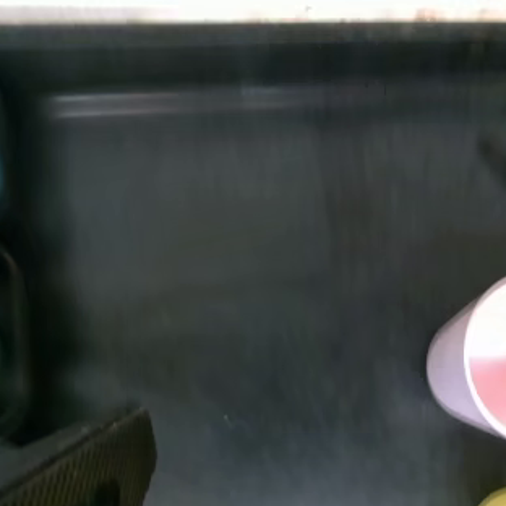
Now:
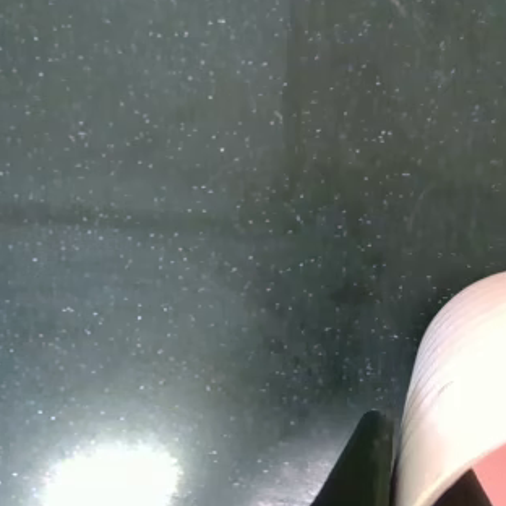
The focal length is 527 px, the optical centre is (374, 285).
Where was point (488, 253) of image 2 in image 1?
[433, 272]
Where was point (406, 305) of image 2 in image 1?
[402, 302]
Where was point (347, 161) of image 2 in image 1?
[362, 243]
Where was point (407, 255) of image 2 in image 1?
[398, 279]
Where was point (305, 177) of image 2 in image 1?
[346, 253]
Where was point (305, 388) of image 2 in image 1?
[366, 347]
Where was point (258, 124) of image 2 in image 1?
[321, 233]
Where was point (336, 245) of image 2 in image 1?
[365, 280]
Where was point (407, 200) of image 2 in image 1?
[392, 255]
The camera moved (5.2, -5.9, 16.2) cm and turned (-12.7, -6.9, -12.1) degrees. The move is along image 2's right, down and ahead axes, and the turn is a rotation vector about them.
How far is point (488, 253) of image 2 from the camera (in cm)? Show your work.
Match in image 1: (433, 272)
Lens distortion: small
Corrected for the turn = (433, 272) rotated by (12.7, 6.9, 12.1) degrees = (515, 172)
Disparity in y = 172 - 253 = -81 px
Pixels from centre = 172 - 285 = -113 px
Depth = (focal length * move down - pixels from centre * move ahead) / disparity = (527 * (-5.9) - (-113) * 16.2) / (-81) = (-3109.3 - (-1830.6)) / (-81) = -1278.7 / (-81) = 15.8 cm
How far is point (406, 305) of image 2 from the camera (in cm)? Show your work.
Match in image 1: (402, 302)
Lens distortion: small
Corrected for the turn = (402, 302) rotated by (12.7, 6.9, 12.1) degrees = (475, 197)
Disparity in y = 197 - 305 = -108 px
Pixels from centre = 197 - 285 = -88 px
Depth = (focal length * move down - pixels from centre * move ahead) / disparity = (527 * (-5.9) - (-88) * 16.2) / (-108) = (-3109.3 - (-1425.6)) / (-108) = -1683.7 / (-108) = 15.6 cm
